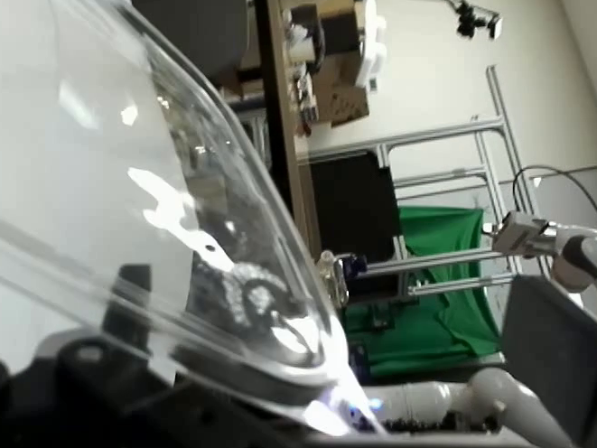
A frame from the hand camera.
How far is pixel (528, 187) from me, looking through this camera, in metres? 4.246 metres
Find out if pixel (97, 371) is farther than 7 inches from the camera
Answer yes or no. no
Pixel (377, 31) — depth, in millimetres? 4344 millimetres
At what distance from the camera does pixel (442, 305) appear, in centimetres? 422.4 centimetres
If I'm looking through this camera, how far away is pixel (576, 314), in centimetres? 14.1 centimetres
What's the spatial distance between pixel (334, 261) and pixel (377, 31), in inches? 118.2 inches
